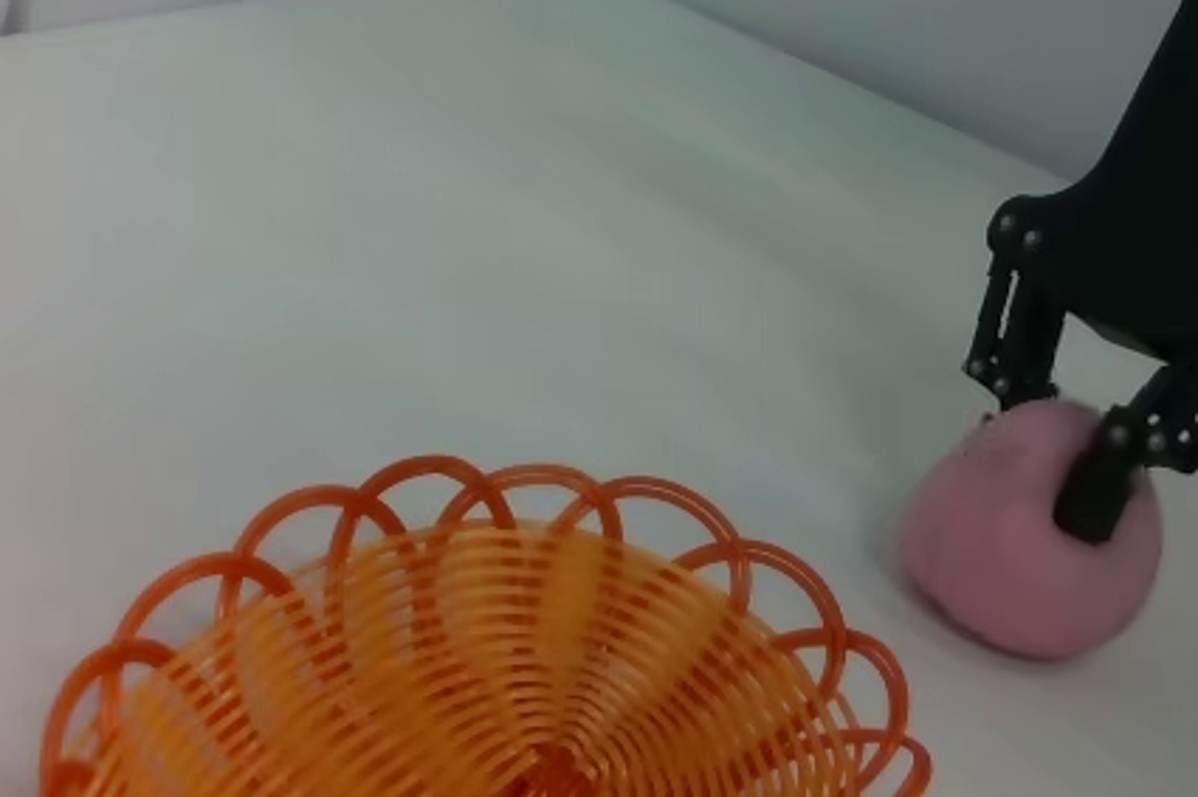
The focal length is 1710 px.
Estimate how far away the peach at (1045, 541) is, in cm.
39.1
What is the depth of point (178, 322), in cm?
44.2
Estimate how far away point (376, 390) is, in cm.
44.2
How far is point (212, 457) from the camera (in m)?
0.392
